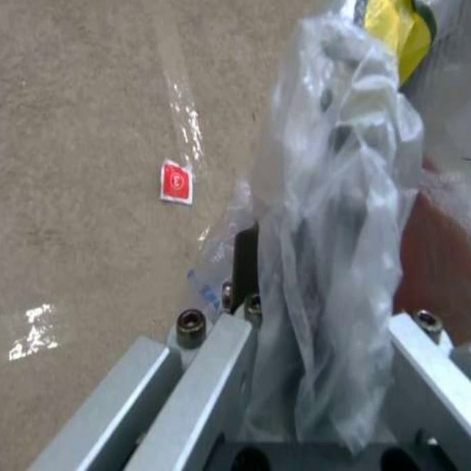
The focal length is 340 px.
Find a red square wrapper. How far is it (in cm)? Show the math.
Position in the image: (175, 176)
Edges: (161, 181), (192, 182)
Size in pixels = √((192 − 161)² + (182 − 181)²) = 31 px
Real size ≈ 4.6 cm
Distance from the camera = focal length × real size / size in pixels = 340 × 4.6 / 31 = 50.5 cm
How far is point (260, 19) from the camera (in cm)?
68.3
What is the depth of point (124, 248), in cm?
45.0
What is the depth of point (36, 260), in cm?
41.4
